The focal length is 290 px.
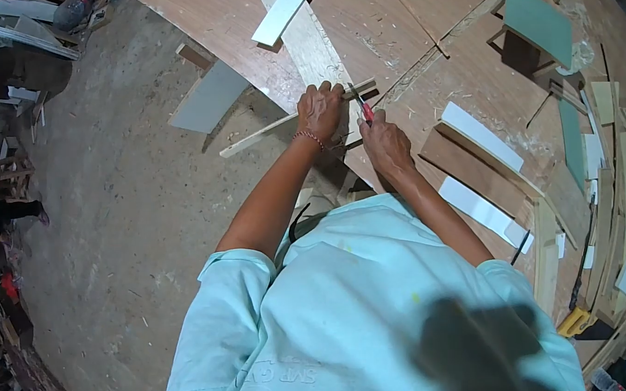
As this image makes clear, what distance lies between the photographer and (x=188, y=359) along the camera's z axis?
0.18 meters

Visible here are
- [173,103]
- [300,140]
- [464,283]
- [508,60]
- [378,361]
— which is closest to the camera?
[378,361]

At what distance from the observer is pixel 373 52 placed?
19.85 inches

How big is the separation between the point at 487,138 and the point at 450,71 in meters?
0.15

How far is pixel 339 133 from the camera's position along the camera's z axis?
0.51 metres

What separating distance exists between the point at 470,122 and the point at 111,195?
6.301 feet

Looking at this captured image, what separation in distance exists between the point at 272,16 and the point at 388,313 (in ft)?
1.84

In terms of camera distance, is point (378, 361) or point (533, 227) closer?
point (378, 361)

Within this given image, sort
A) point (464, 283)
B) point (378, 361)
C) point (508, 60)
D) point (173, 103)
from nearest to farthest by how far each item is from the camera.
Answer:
point (378, 361)
point (464, 283)
point (508, 60)
point (173, 103)

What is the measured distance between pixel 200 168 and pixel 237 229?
1.17 metres

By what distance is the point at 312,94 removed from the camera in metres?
0.45

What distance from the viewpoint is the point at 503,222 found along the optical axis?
49.4cm

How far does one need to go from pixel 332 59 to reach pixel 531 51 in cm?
46.2

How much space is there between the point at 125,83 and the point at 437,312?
1.97m

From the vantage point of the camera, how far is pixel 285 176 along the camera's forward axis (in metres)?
0.37

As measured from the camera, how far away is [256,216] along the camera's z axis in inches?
12.76

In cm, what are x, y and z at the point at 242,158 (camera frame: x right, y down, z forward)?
(-34.0, -17.9, 133.9)

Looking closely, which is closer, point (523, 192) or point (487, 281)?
point (487, 281)

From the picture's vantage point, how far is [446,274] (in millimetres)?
238

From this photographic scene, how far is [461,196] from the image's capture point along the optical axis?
503mm

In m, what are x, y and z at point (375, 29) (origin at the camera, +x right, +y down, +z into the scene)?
(0.119, -0.340, 0.497)

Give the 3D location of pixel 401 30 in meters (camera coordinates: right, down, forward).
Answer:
(0.171, -0.340, 0.492)
